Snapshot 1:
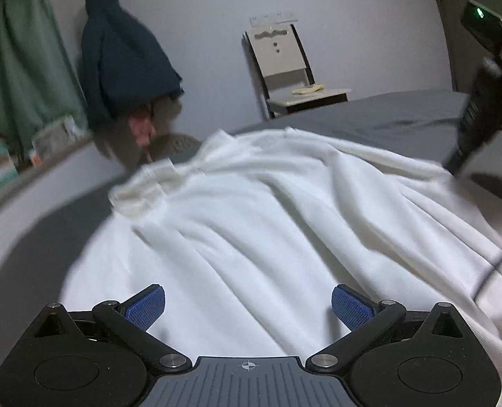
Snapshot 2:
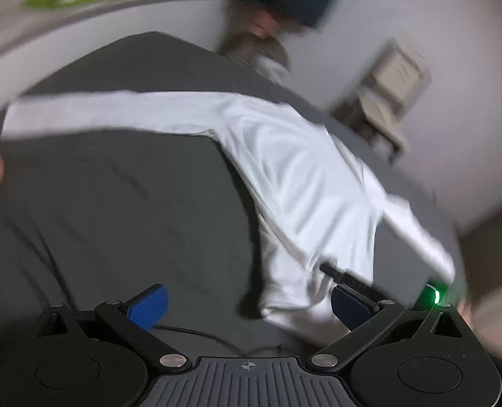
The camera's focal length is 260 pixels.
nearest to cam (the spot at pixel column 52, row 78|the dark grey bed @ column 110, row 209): The dark grey bed @ column 110, row 209.
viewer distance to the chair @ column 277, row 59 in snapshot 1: 64.4 in.
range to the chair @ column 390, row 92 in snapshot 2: 66.6 in.
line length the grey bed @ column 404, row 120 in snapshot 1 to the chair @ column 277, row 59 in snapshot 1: 56.5 in.
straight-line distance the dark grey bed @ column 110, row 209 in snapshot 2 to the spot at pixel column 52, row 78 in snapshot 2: 13.0 in.
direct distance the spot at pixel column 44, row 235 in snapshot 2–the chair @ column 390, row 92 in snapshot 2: 85.2 in.
